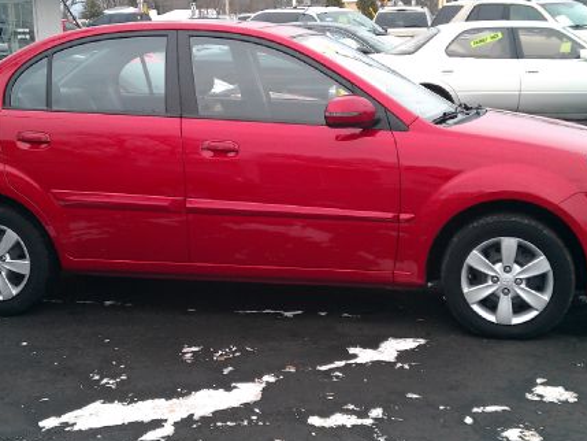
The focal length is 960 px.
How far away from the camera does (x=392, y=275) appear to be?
524cm

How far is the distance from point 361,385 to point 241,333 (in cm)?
101

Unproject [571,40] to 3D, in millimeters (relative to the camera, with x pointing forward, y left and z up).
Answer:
(12186, -3497, 2267)

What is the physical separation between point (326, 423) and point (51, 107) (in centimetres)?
260

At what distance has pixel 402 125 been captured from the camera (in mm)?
5195

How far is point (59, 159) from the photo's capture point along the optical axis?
18.0 ft

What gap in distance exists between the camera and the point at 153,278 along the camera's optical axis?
20.1 ft

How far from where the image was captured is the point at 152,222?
17.8 ft

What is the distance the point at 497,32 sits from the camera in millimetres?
12202

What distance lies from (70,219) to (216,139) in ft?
3.30

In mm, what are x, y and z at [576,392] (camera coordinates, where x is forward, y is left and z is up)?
(4525, -1322, -802)

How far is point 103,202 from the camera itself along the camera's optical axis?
5.44m

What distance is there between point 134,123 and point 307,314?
4.93 ft

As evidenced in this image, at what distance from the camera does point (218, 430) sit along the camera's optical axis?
13.6 feet

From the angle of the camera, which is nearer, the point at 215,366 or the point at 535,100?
the point at 215,366

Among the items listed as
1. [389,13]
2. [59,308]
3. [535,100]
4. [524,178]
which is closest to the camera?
[524,178]

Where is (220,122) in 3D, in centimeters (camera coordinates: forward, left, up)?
(535, 41, 55)

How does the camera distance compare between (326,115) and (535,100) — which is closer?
(326,115)

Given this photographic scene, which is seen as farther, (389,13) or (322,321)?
(389,13)

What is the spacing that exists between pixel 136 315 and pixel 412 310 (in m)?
1.67

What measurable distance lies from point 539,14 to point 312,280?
1400cm

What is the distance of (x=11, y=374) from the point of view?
4.86 m

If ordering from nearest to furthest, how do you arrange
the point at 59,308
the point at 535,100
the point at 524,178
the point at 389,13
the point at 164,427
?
the point at 164,427 < the point at 524,178 < the point at 59,308 < the point at 535,100 < the point at 389,13
